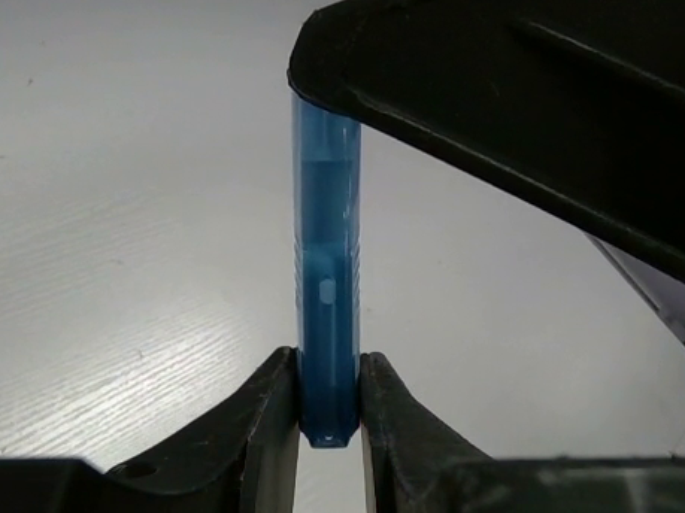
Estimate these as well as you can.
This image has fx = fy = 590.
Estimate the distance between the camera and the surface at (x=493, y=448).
411 mm
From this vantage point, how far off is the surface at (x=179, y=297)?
382 mm
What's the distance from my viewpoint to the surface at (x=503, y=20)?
98 mm
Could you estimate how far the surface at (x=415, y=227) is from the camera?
510 mm
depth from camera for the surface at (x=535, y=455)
421 mm
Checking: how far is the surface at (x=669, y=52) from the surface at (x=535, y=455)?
383 mm
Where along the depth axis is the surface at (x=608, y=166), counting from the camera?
98 mm
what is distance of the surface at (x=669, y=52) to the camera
95 mm
